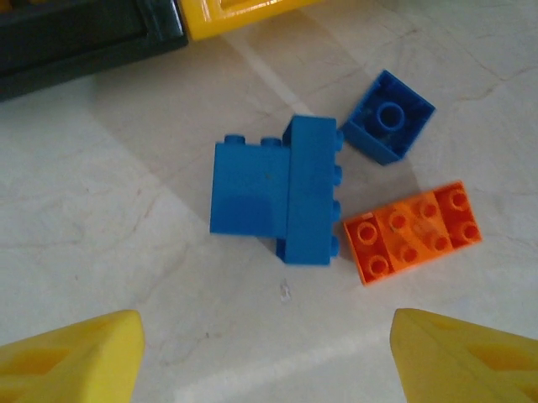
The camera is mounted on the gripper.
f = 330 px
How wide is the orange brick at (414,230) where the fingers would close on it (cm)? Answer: 3.1
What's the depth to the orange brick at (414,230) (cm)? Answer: 15.6
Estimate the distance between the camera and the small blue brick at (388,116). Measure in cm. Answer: 16.1
